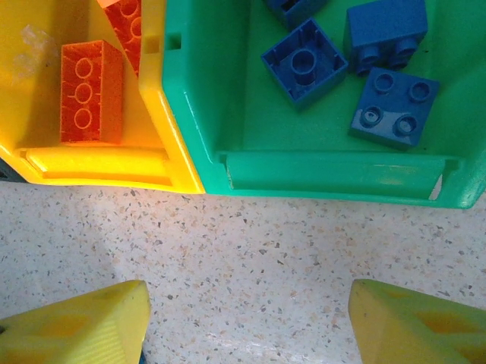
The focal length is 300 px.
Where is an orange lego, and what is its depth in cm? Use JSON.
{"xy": [92, 67], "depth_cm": 18.3}
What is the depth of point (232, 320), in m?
0.183
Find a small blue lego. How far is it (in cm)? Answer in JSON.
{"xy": [292, 13], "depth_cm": 15.6}
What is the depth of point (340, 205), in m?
0.167
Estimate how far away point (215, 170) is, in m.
0.138
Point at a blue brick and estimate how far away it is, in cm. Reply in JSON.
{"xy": [306, 64], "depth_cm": 15.7}
